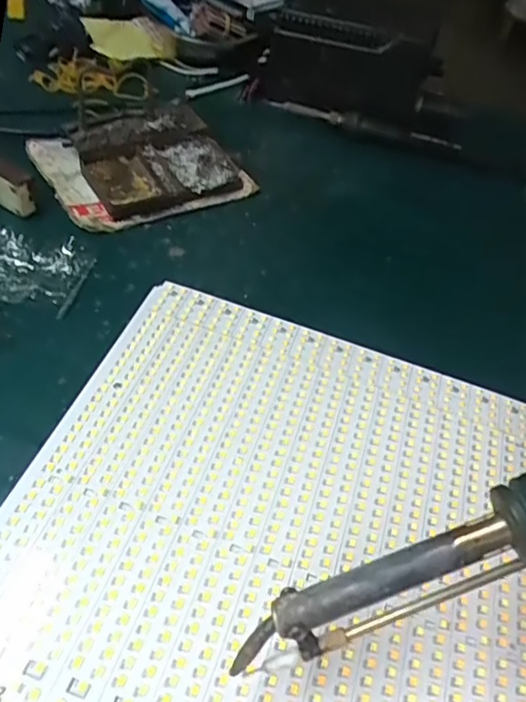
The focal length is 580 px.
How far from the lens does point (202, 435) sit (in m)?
0.30

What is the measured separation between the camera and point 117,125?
0.46 meters

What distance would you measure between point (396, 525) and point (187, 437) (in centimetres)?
11.1

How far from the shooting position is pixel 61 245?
390 millimetres

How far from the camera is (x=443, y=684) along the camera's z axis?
0.24 meters

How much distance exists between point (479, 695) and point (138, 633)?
0.460ft

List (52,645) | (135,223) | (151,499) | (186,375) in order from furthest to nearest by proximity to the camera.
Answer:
(135,223) → (186,375) → (151,499) → (52,645)

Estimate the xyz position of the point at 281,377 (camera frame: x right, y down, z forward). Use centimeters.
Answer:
(1.0, 1.5, 32.8)

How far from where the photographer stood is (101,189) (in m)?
0.43

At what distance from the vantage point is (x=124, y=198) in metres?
0.42

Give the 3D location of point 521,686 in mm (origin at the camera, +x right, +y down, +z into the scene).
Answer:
(107, 139, 239)

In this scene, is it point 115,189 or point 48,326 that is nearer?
point 48,326

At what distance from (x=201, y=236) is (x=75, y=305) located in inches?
4.32

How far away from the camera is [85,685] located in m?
0.22

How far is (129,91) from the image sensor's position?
530mm

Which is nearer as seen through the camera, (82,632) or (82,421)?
(82,632)

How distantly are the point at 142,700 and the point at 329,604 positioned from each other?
0.09 m

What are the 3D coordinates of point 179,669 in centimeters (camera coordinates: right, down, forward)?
(-3.2, 12.3, 22.5)

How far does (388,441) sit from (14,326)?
226mm

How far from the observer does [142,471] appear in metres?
0.28

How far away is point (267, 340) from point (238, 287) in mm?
68

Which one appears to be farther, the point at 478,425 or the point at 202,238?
the point at 202,238

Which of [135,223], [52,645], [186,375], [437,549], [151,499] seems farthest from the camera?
[135,223]
